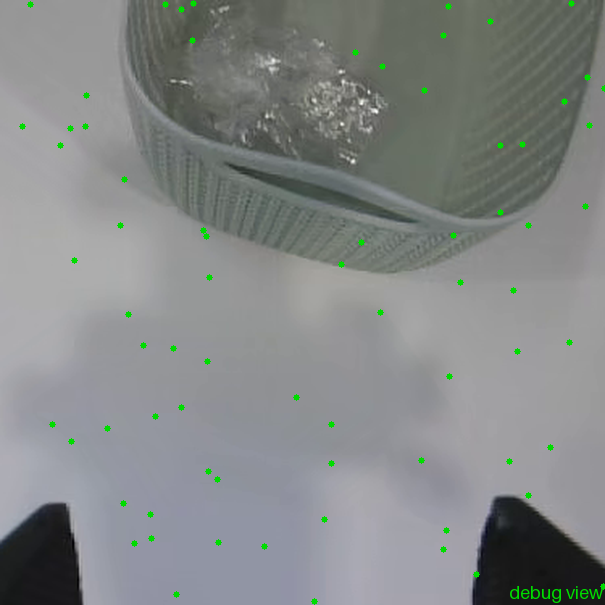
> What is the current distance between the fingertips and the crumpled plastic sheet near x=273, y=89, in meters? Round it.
0.23 m
